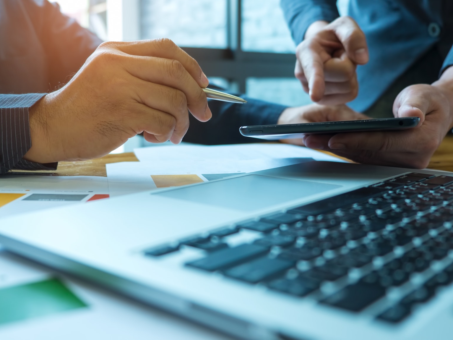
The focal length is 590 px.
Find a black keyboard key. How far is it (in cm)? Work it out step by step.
Pixel: (339, 201)
Opposite edges: (288, 211), (384, 190)
Apparent size = √((384 − 288)² + (211 − 190)²) = 98 px
Actual size ≈ 7.0 cm
Distance from the camera = focal length × actual size / apparent size = 590 × 7.0 / 98 = 42.1 cm
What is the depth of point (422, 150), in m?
0.612
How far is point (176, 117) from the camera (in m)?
0.590
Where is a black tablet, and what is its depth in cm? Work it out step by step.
Pixel: (327, 127)
Opposite edges: (242, 133), (417, 122)
Apparent size = √((417 − 242)² + (133 − 122)²) = 175 px
Actual size ≈ 16.3 cm
Distance from the camera = focal length × actual size / apparent size = 590 × 16.3 / 175 = 55.0 cm
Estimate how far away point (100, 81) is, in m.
0.563
